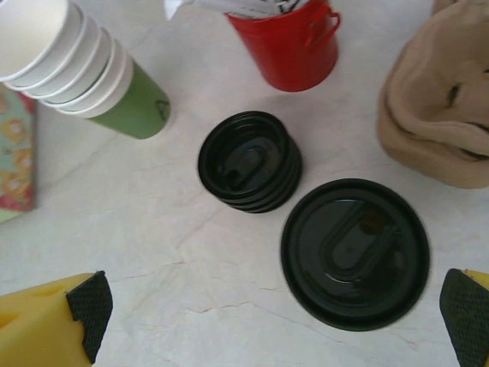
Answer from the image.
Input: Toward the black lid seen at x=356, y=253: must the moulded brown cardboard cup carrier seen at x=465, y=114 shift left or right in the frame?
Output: left
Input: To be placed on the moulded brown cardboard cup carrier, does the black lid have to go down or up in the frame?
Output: up
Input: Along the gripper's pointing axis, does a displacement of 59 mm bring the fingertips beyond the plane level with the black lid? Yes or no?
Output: no
